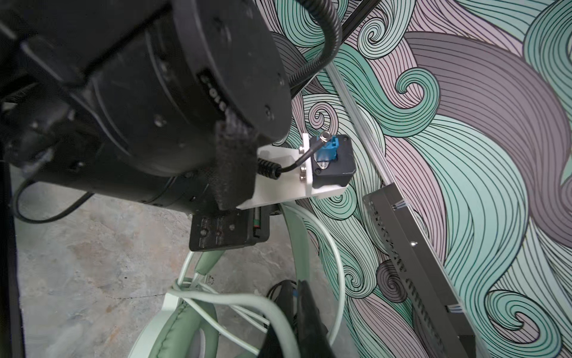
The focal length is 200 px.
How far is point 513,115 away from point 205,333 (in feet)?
2.334

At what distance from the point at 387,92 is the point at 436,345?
634mm

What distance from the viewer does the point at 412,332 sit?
2.098 feet

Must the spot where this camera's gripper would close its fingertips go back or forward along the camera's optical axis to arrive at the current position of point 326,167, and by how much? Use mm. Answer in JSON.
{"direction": "forward", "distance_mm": 56}

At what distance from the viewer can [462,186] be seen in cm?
53.0

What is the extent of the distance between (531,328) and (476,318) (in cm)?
9.7

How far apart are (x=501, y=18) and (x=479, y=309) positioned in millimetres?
674

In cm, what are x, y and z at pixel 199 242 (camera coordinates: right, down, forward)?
(-8.1, 5.3, 17.2)

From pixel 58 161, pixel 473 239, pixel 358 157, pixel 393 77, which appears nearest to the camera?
pixel 58 161

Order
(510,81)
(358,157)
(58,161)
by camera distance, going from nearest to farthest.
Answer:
(58,161) → (510,81) → (358,157)

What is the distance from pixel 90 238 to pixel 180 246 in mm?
168

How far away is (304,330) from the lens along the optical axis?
0.219 feet

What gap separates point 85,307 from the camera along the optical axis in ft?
1.190

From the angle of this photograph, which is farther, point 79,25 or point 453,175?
point 453,175

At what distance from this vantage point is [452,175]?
0.543 metres

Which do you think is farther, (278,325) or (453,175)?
(453,175)

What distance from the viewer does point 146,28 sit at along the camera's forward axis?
0.180 ft

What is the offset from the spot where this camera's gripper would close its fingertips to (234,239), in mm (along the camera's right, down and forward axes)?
(-45, -4, 64)

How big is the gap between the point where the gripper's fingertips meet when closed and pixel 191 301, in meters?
0.151

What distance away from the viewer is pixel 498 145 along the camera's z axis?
1.582 ft

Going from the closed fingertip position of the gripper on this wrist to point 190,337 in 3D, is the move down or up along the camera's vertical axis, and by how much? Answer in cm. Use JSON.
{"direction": "down", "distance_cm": 8.9}

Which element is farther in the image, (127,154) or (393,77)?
(393,77)

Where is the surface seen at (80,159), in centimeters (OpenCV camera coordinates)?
(-9.0, -0.6, 8.4)

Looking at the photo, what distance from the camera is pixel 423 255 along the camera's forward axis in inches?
22.25

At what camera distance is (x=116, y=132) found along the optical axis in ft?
0.212

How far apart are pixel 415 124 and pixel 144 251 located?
766mm

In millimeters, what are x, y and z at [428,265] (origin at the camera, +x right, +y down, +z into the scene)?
(372, 233, 559)
